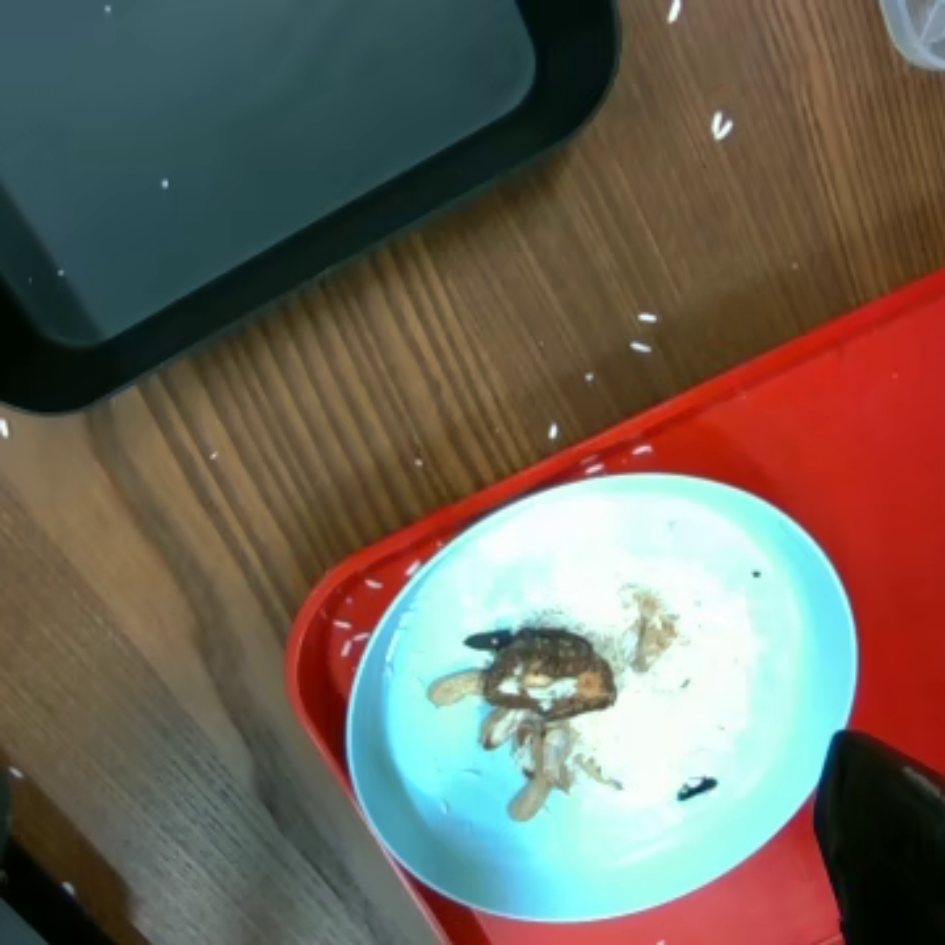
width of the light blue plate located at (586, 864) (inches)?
7.2 in.

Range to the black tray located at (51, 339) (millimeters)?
251 mm.

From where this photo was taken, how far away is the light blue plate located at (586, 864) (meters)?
0.336 m.

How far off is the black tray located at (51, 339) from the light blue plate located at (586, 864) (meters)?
0.275 m.

